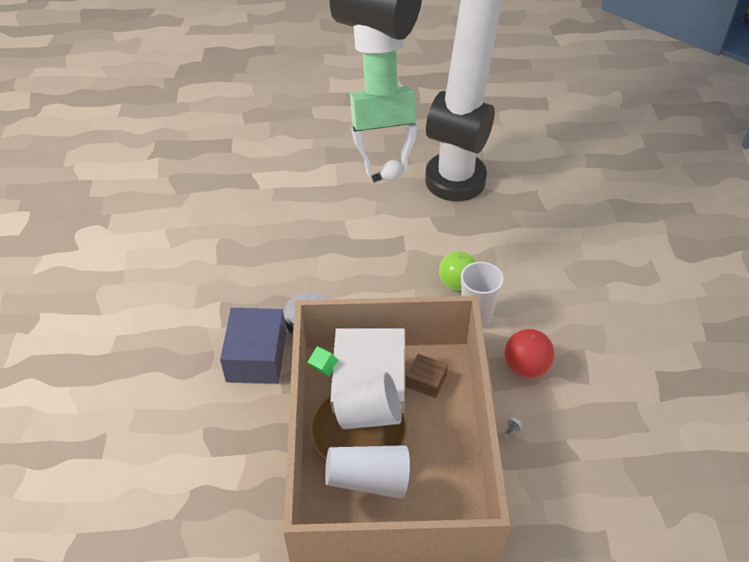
### So how far away from us is the bulb at (389, 172) in this picture? Use m. Leave out the unit.
1.33

### Let me know the depth of the cube at (322, 361). Use m. Leave out the unit.
1.29

### Who's closer to the camera, the spot at (665, 77) or the block at (426, 375)?
block at (426, 375)

### Tell me how far it is between the cup at (369, 469) and the bulb at (389, 172). Use m. Leave out the unit.
0.47

### Give me the depth of the cup at (369, 469). Use m. Leave out the unit.
1.16

### The block at (426, 375) from the cube at (322, 361), distance? Use m. Leave out the unit.
0.18

### How far does the spot at (398, 175) lie from the point of view of this shot? Use m. Leave out the unit.
1.33

### From this vantage point, how far off is the spot at (413, 425)? Use m. Leave out the unit.
1.33

